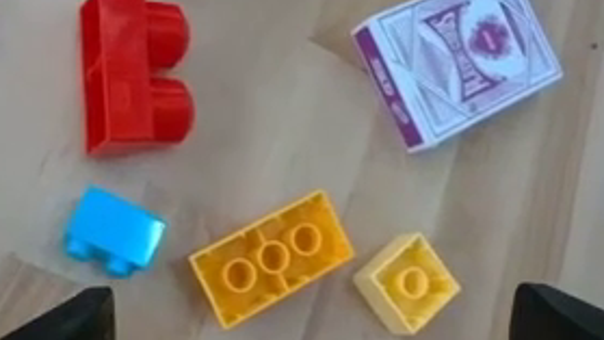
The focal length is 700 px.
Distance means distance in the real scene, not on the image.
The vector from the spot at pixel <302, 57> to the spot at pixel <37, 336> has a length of 10.1 inches.
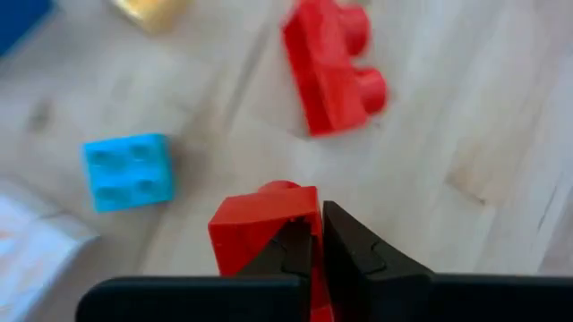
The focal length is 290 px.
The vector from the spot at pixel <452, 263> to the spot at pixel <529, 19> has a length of 6.4 inches.
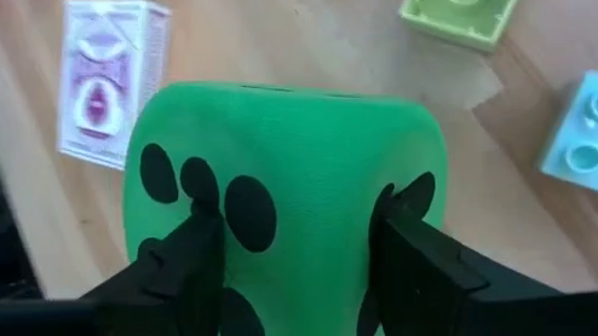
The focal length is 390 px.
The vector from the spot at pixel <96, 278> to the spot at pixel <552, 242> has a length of 9.9 inches.
